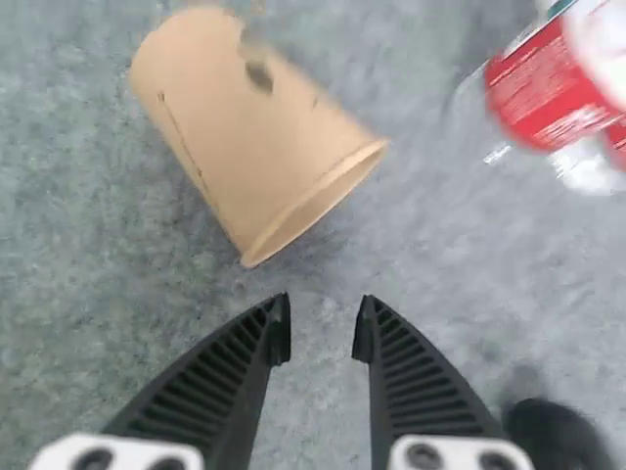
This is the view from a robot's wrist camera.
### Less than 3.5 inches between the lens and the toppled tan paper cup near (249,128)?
no

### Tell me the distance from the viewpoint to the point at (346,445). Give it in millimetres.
In camera coordinates, the point at (346,445) has a depth of 200 millimetres.

